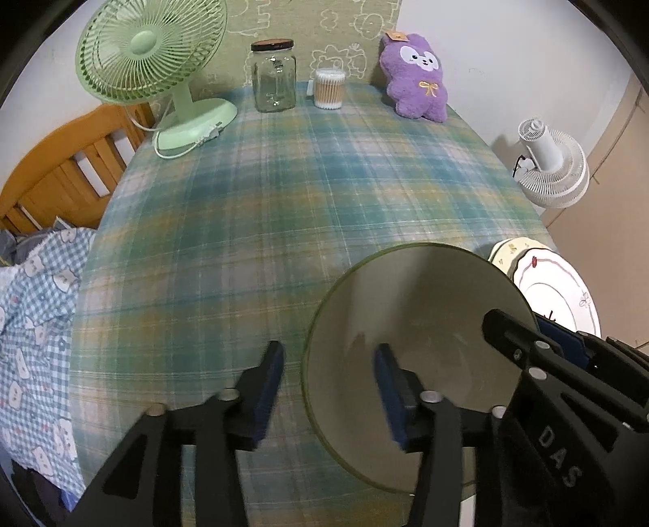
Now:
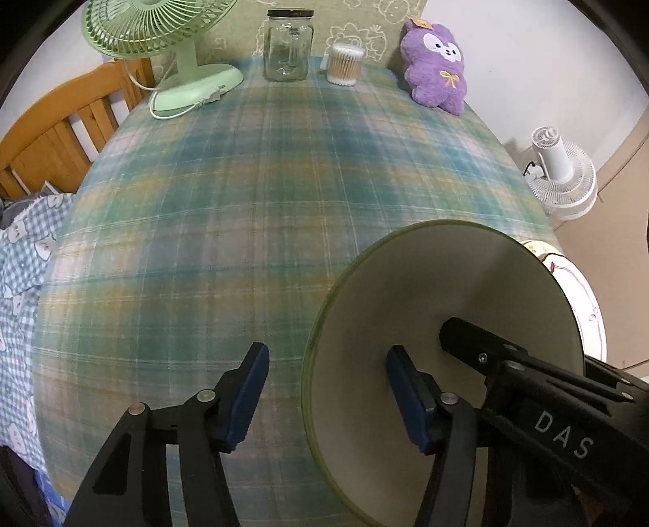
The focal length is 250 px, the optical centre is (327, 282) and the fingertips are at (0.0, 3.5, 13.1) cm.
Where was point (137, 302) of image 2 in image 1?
[168, 325]
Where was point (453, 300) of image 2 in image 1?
[431, 305]
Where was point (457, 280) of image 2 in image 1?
[432, 289]
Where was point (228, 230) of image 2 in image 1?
[241, 260]
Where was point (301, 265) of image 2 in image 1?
[305, 284]
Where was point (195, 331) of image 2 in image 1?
[222, 346]
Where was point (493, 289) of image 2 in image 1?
[462, 296]
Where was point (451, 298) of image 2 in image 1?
[429, 304]
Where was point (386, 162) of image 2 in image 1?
[373, 183]
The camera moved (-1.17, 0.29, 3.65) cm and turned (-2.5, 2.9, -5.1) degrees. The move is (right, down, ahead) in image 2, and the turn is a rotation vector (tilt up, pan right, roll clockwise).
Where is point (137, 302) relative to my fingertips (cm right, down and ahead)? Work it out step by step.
In image 1: (168, 325)
Lens distortion: too large to triangulate
Depth by eye ≈ 15.1 cm
Right of the camera ≈ -14.6 cm
Down from the camera ≈ 1.5 cm
Offset = (right, down, depth) - fingertips = (-14.6, 1.5, 15.1) - (0.0, 3.5, 13.1) = (-14.6, -2.0, 2.0) cm
Between the fingers? no
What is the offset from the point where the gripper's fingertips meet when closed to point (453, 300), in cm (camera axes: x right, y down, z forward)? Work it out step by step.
In image 1: (431, 305)
Lens distortion: too large to triangulate
Depth by eye ≈ 11.9 cm
Right of the camera ≈ 6.6 cm
Down from the camera ≈ 1.0 cm
Offset = (right, down, depth) - fingertips = (6.6, 1.0, 11.9) - (0.0, 3.5, 13.1) = (6.6, -2.5, -1.2) cm
Between the fingers? no
